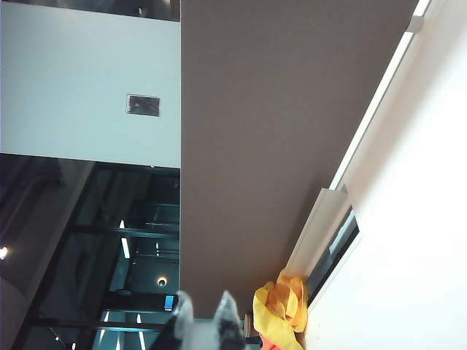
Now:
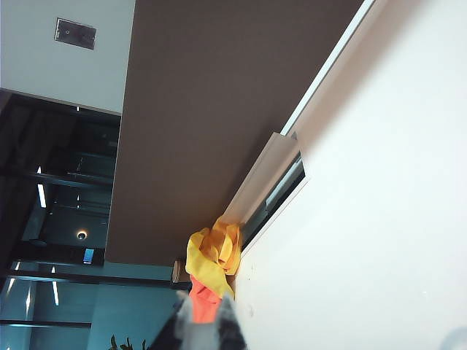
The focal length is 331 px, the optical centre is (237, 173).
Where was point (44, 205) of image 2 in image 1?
[127, 257]
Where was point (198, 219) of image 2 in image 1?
[261, 274]
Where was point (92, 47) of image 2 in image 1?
[157, 115]
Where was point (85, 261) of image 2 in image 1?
[166, 308]
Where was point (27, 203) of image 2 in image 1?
[113, 256]
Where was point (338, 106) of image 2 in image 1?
[382, 160]
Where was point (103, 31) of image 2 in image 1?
[166, 99]
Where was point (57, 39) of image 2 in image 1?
[128, 111]
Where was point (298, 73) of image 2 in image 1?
[336, 132]
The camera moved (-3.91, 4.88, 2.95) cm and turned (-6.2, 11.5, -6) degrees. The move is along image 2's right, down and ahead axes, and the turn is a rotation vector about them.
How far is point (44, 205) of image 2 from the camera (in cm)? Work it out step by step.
Match in image 1: (127, 257)
Lens distortion: small
Corrected for the turn = (127, 257) rotated by (6.2, -11.5, 6) degrees = (43, 209)
Shift in y = 209 - 205 = 4 px, too small to triangulate
Depth ≈ 518.1 cm
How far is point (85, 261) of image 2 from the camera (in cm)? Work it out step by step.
Match in image 1: (166, 308)
Lens distortion: small
Corrected for the turn = (166, 308) rotated by (6.2, -11.5, 6) degrees = (84, 264)
Shift in y = 264 - 261 = 3 px, too small to triangulate
Depth ≈ 472.9 cm
